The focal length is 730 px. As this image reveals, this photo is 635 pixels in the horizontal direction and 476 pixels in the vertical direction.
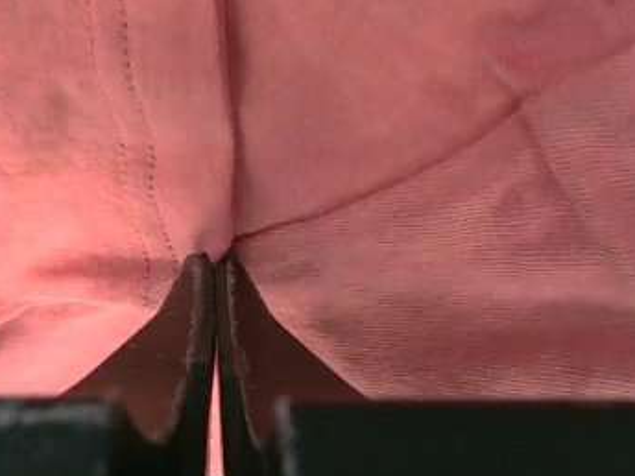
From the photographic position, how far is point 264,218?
5.48 inches

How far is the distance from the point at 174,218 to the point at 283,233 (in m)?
0.02

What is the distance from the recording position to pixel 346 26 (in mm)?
113

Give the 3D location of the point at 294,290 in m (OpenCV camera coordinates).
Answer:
(-0.005, 0.010, 0.147)

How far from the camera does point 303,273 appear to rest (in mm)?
143

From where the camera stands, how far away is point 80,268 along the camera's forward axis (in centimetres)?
14.9

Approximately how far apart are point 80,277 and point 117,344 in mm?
24

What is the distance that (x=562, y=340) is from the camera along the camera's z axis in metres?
0.13

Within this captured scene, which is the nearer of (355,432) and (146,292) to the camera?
(355,432)

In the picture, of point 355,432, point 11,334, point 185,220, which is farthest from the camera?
point 11,334

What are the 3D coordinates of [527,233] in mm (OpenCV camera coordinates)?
(33, -1, 122)

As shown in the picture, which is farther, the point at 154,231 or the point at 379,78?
the point at 154,231

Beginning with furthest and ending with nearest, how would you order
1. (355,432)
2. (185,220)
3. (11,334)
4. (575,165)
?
(11,334) → (185,220) → (575,165) → (355,432)

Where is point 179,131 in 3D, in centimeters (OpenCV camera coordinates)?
(-2.4, -1.9, 12.5)

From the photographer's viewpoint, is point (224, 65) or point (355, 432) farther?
point (224, 65)

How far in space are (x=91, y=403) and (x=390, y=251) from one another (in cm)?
10.1

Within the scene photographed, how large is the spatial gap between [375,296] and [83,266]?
0.06m

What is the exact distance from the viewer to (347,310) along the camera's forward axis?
0.15m

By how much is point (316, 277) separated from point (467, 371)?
0.110 ft

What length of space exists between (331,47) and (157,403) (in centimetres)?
6.4

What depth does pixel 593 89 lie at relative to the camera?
10.8cm

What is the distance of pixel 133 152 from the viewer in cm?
12.9

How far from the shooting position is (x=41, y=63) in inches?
4.69
